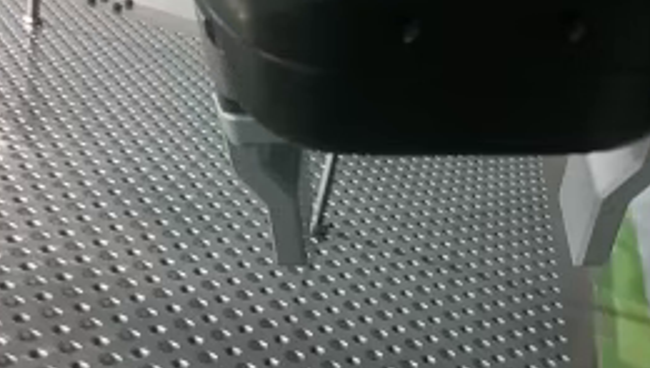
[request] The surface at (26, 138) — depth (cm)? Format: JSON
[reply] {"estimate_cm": 55}
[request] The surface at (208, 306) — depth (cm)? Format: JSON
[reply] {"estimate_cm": 42}
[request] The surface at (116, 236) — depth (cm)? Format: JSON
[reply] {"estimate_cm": 46}
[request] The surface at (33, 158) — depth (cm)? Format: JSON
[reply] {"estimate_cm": 52}
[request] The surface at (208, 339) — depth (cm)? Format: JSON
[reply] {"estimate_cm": 39}
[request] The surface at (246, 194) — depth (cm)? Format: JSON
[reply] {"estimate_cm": 54}
